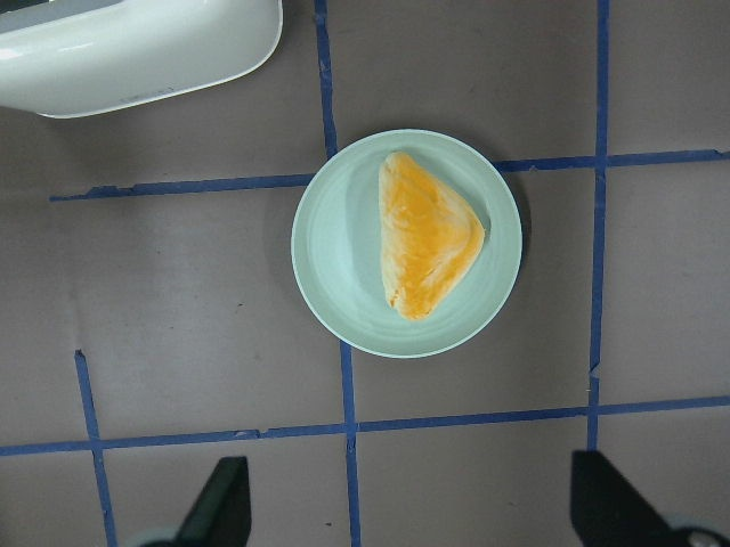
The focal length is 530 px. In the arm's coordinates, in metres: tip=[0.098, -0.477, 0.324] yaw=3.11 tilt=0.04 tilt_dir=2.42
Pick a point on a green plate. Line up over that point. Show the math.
Green plate: pixel (332, 275)
Going straight down, the gripper lands at: (371, 293)
Error right in the image: about -0.035 m
Error up in the image: about 0.018 m
Image right, in the arm's axes = (cos(yaw), sin(yaw)) = (cos(3.11), sin(3.11)) = (-1.000, 0.032)
Image up, in the arm's axes = (-sin(yaw), cos(yaw)) = (-0.032, -1.000)
Move = error right * image right + error up * image up = -0.035 * (-1.000, 0.032) + 0.018 * (-0.032, -1.000) = (0.034, -0.019) m
Target = tip + move = (0.098, -0.477) + (0.034, -0.019) = (0.132, -0.496) m
Distance to move = sqrt(0.034^2 + (-0.019)^2) = 0.039 m
Lined up already (within 0.02 m)? 0.039 >= 0.02, so no
